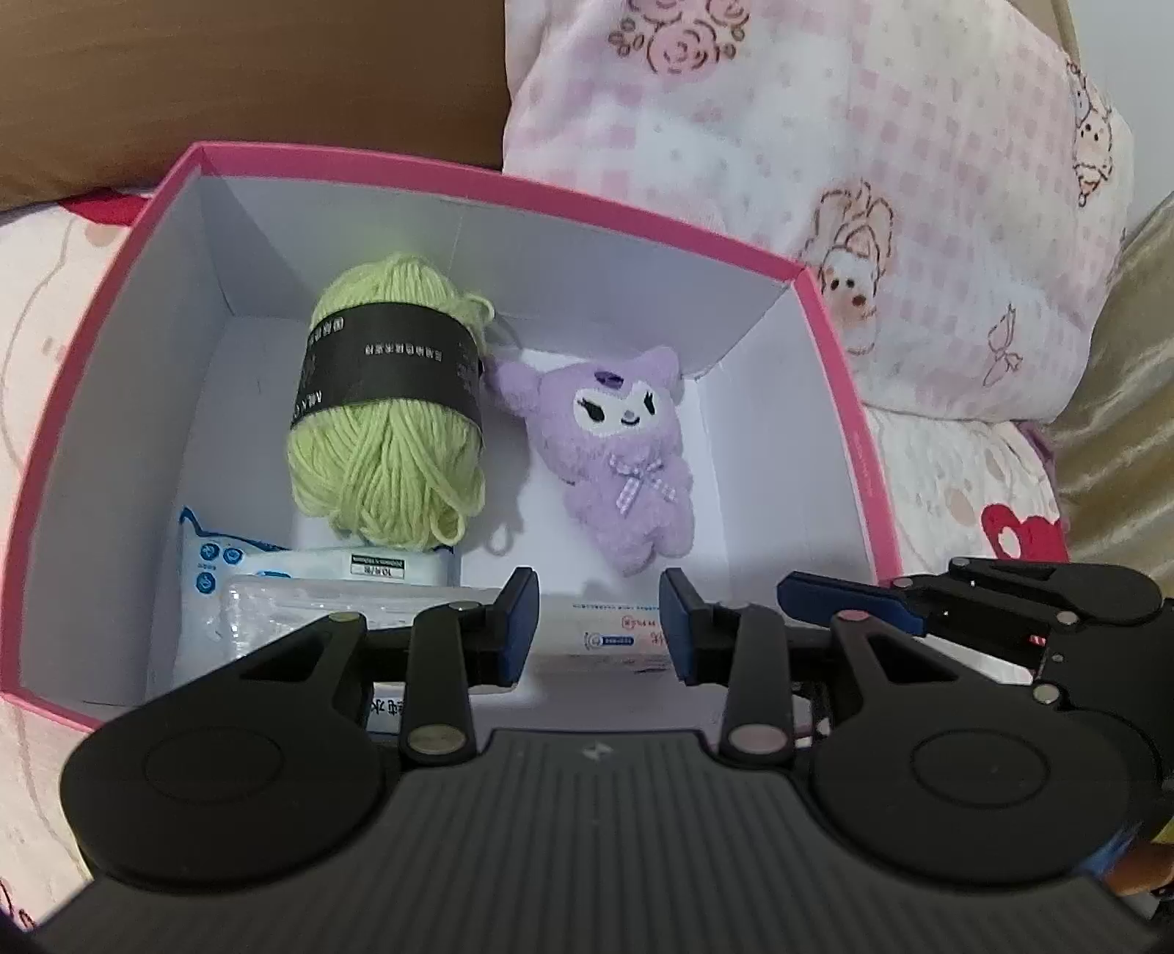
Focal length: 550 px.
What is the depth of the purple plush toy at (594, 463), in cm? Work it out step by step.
True size ≈ 9.0 cm
Opposite edges: (583, 362), (604, 554)
Size in pixels = sqrt((604 - 583)^2 + (554 - 362)^2) = 193 px
Distance = focal length * true size / size in pixels = 550 * 9.0 / 193 = 25.6 cm
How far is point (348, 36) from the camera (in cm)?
21.3
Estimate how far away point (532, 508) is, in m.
0.255
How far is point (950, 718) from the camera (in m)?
0.055
